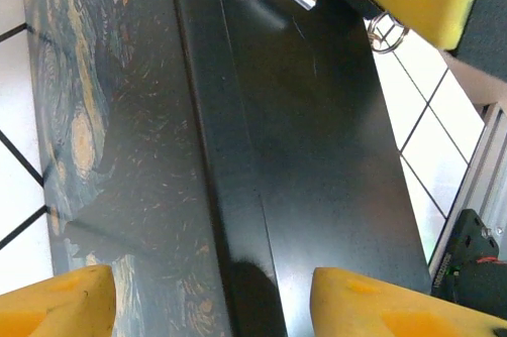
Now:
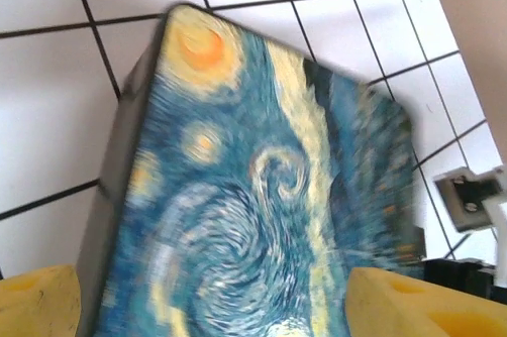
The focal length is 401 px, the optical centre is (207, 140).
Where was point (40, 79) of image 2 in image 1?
out of view
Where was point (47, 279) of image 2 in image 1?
on the gripper
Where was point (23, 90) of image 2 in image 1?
out of view
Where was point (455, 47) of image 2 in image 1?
out of view
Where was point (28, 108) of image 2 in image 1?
out of view
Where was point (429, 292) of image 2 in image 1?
on the gripper
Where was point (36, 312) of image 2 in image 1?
on the gripper
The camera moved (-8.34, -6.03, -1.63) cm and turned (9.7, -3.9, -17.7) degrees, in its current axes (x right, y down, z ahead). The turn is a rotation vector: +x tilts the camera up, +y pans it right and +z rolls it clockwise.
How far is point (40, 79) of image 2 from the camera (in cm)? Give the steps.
Same point in image 1: out of view, so can't triangulate
Estimated depth ~ 23.9 cm
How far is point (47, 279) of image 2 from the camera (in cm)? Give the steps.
Same point in image 1: it moves with the camera, so can't triangulate
Estimated depth ~ 8.2 cm
